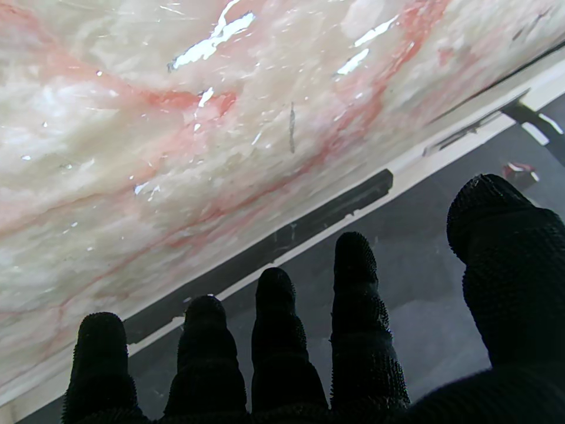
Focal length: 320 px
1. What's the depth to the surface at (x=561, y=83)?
Roughly 667 mm
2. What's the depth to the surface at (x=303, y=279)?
Roughly 540 mm
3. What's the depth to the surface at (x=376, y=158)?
Roughly 614 mm
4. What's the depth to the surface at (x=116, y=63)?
Roughly 169 mm
